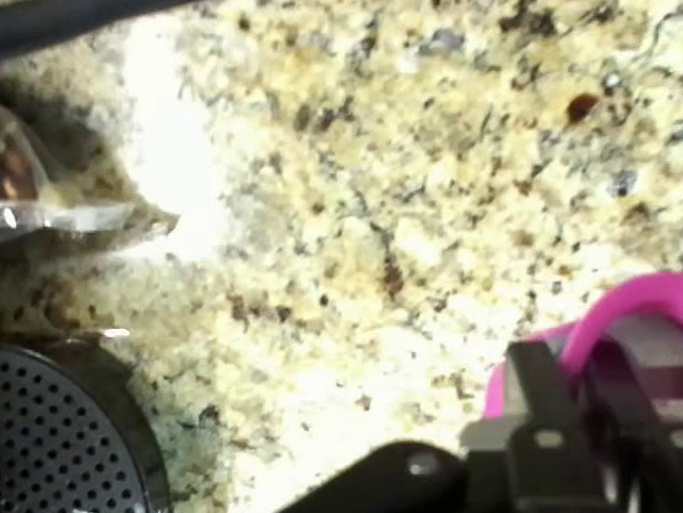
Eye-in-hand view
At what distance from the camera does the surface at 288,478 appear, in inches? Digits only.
12.4
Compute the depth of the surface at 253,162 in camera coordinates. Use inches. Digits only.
12.5
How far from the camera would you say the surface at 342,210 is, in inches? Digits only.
12.2
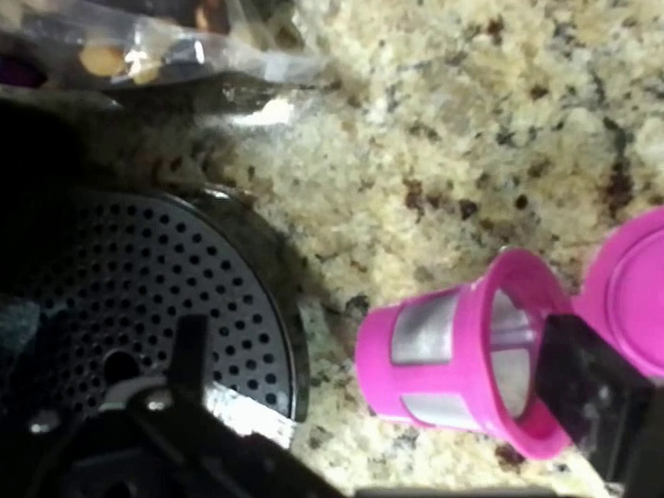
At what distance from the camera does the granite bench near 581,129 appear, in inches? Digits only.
7.9
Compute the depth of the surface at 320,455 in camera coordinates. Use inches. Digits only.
9.1
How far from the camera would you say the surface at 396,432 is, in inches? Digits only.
8.7
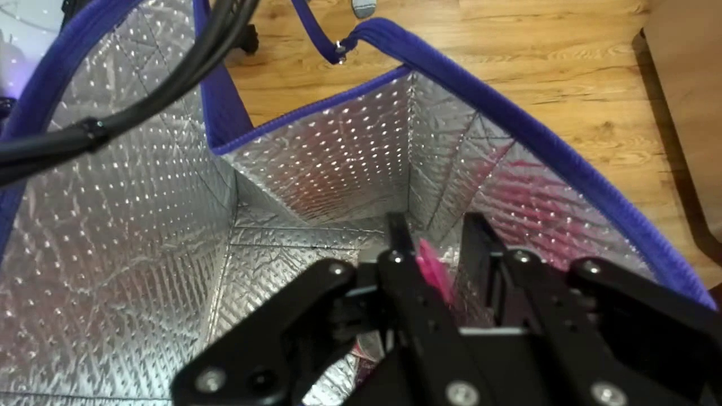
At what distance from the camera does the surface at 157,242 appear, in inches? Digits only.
14.2
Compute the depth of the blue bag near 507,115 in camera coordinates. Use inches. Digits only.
7.7
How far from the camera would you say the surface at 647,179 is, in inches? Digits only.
47.2
